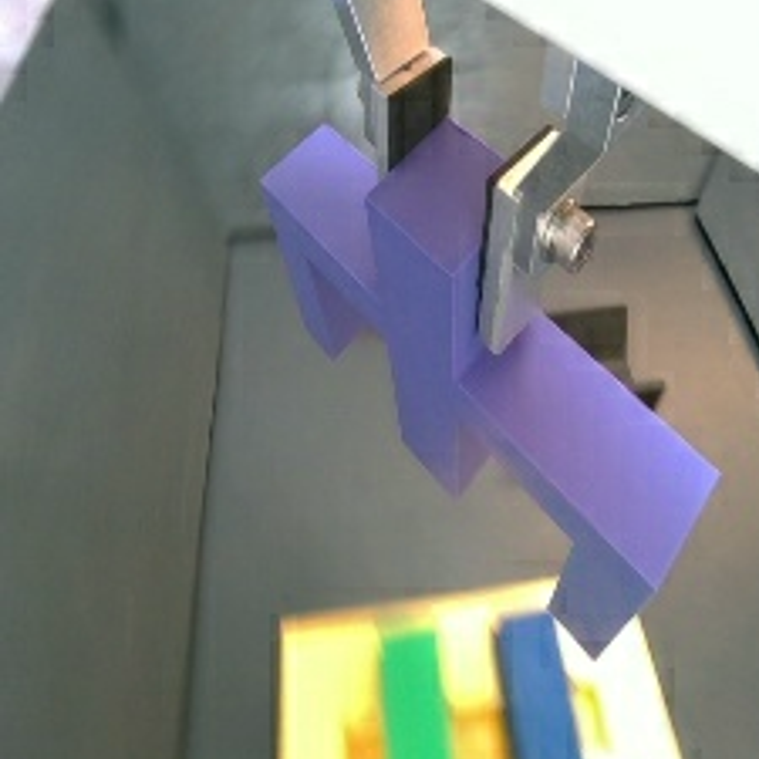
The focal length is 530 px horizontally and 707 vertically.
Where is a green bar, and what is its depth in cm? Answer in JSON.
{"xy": [416, 710], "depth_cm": 29.5}
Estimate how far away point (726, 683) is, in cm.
38.4
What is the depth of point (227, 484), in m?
0.447
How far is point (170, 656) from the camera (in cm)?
36.1
